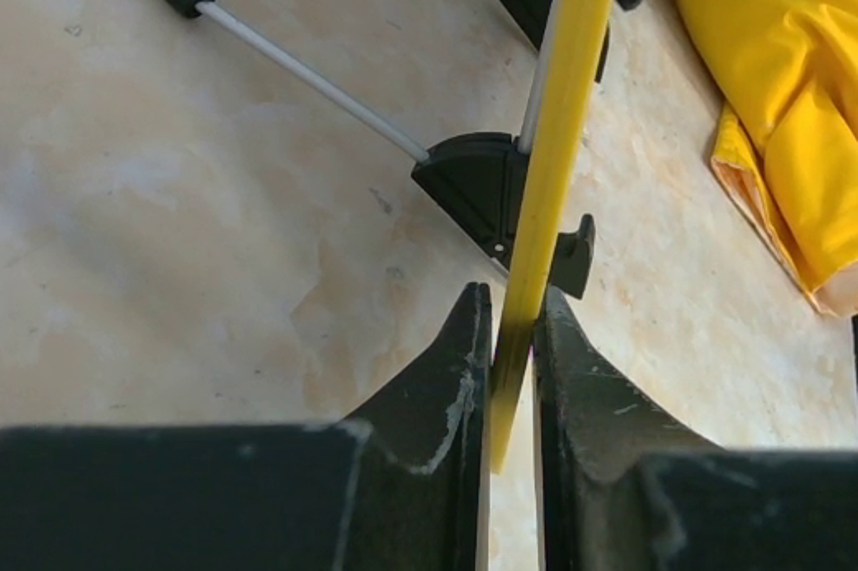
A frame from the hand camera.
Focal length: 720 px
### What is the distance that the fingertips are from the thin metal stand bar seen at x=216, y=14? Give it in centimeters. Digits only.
13.6

